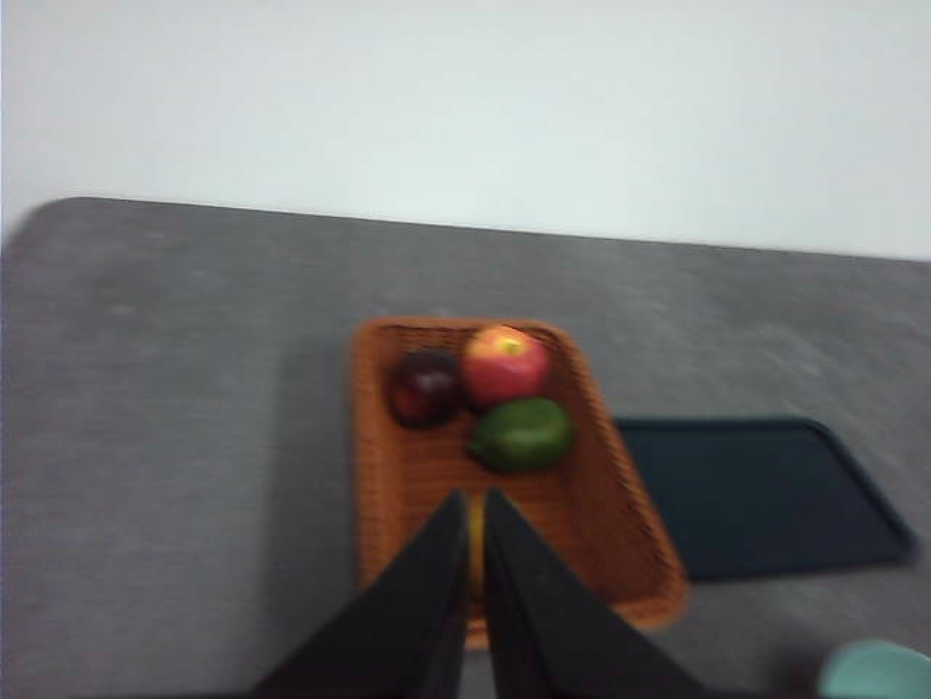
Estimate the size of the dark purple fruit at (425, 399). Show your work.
Physical size ≈ 6.1 cm
Edges: (418, 349), (429, 426)
Size in the image = sqrt((429 - 418)^2 + (426 - 349)^2) = 78 px
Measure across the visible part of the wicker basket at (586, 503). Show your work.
Physical size ≈ 19.9 cm
Edges: (357, 472), (636, 472)
Size in the image = 636 - 357 = 279 px
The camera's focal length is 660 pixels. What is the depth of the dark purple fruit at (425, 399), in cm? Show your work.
Distance = focal length * physical size / size in the image = 660 * 6.1 / 78 = 51.6 cm
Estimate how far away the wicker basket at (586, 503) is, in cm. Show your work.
Distance = focal length * physical size / size in the image = 660 * 19.9 / 279 = 47.1 cm
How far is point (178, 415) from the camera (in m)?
0.52
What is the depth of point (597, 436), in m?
0.50
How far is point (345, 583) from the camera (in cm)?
43.0
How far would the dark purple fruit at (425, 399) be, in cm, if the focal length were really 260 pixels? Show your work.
Distance = focal length * physical size / size in the image = 260 * 6.1 / 78 = 20.3 cm
